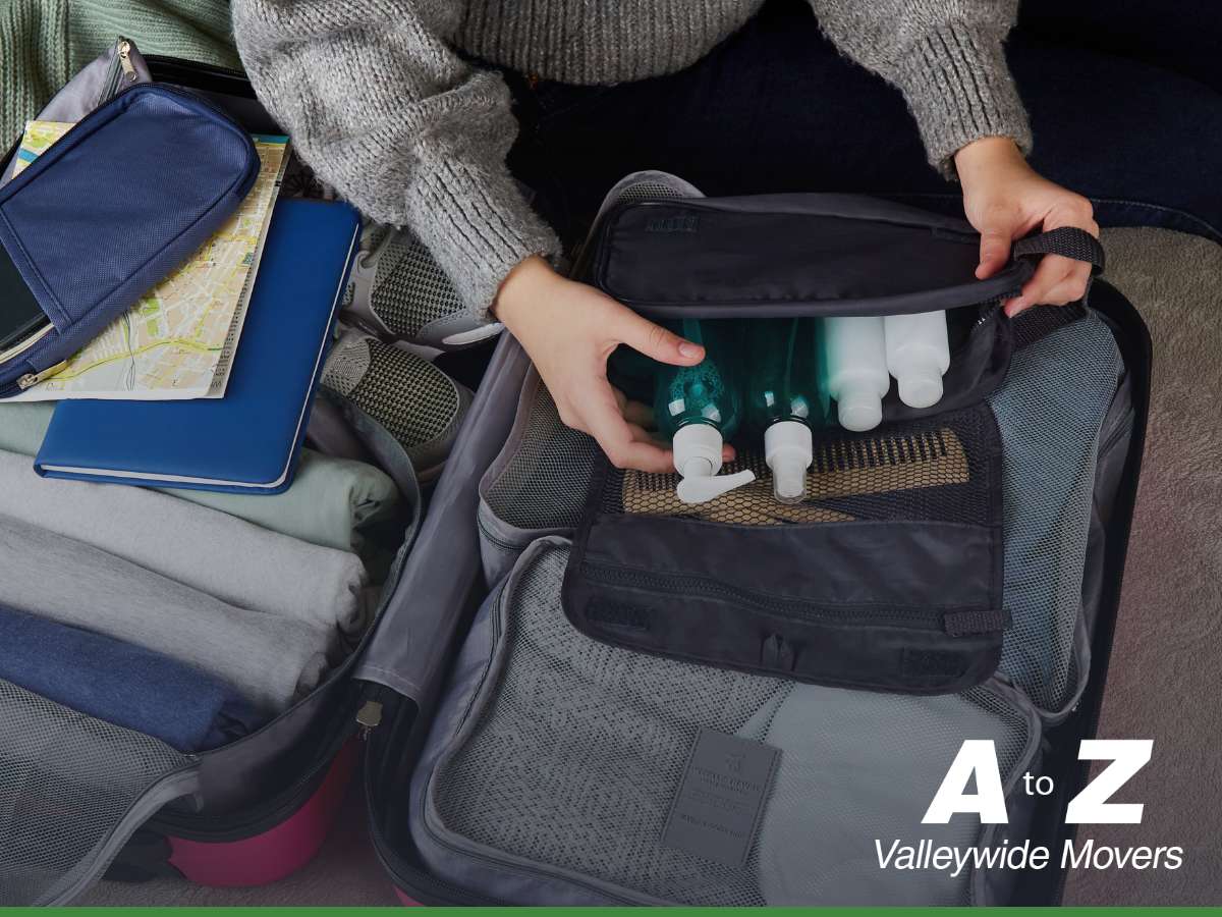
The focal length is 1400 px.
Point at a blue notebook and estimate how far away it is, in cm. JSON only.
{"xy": [255, 383], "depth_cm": 86.7}
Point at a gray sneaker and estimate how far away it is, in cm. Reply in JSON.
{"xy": [408, 295], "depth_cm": 96.6}
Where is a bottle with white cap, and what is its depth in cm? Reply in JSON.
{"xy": [786, 398], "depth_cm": 80.7}
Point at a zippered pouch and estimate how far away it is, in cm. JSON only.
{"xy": [864, 491], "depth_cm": 80.6}
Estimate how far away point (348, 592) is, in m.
0.838
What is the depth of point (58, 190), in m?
0.883
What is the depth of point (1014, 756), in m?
0.771
